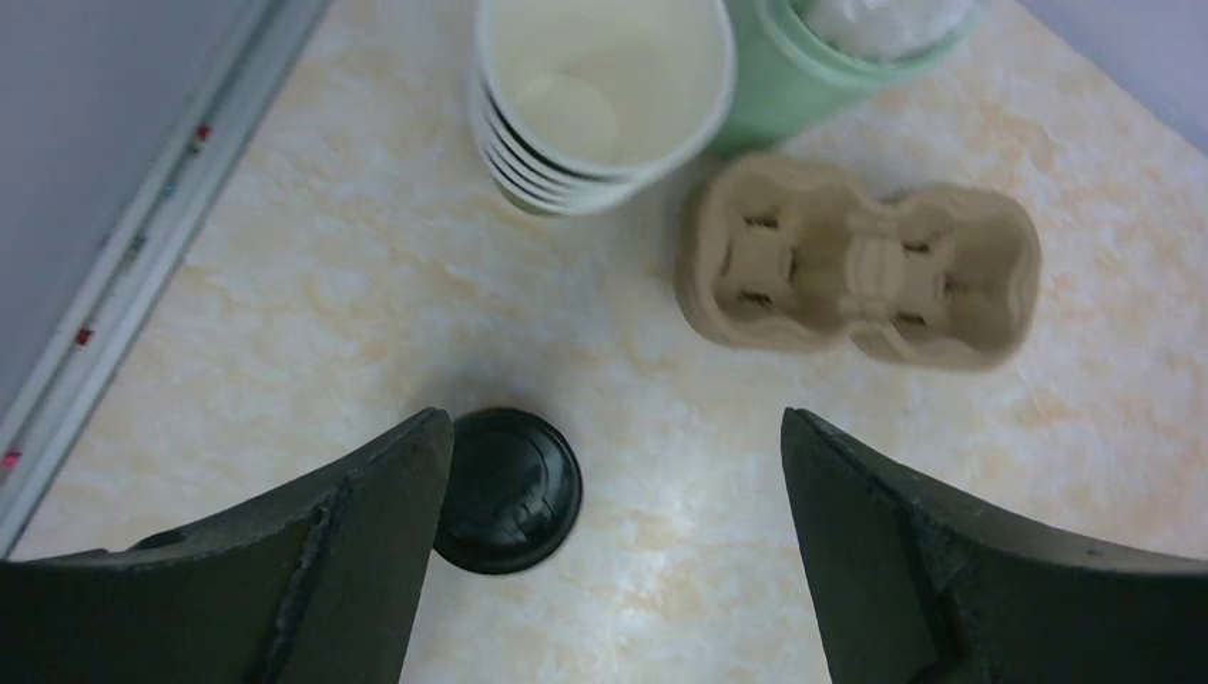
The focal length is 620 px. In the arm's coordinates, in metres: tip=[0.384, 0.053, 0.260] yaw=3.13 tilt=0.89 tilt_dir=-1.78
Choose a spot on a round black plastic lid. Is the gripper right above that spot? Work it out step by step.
Round black plastic lid: at (513, 495)
Going straight down, the gripper lands at: (524, 372)
Error right in the picture: about -0.009 m
Error up in the picture: about -0.069 m
Picture right, in the arm's axes = (cos(yaw), sin(yaw)) = (cos(3.13), sin(3.13)) = (-1.000, 0.012)
Picture up, in the arm's axes = (-sin(yaw), cos(yaw)) = (-0.012, -1.000)
Move = error right * picture right + error up * picture up = -0.009 * (-1.000, 0.012) + (-0.069) * (-0.012, -1.000) = (0.010, 0.069) m
Target = tip + move = (0.384, 0.053) + (0.010, 0.069) = (0.394, 0.122) m
Length of the move = sqrt(0.010^2 + 0.069^2) = 0.070 m
Lined up (within 0.02 m)? 0.070 >= 0.02, so no
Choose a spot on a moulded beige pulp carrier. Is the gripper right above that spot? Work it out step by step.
Moulded beige pulp carrier: at (819, 264)
Going straight down, the gripper lands at: (524, 372)
Error right in the picture: about 0.166 m
Error up in the picture: about 0.065 m
Picture right, in the arm's axes = (cos(yaw), sin(yaw)) = (cos(3.13), sin(3.13)) = (-1.000, 0.012)
Picture up, in the arm's axes = (-sin(yaw), cos(yaw)) = (-0.012, -1.000)
Move = error right * picture right + error up * picture up = 0.166 * (-1.000, 0.012) + 0.065 * (-0.012, -1.000) = (-0.167, -0.063) m
Target = tip + move = (0.384, 0.053) + (-0.167, -0.063) = (0.217, -0.010) m
Length of the move = sqrt((-0.167)^2 + (-0.063)^2) = 0.178 m
Lined up (within 0.02 m)? 0.178 >= 0.02, so no
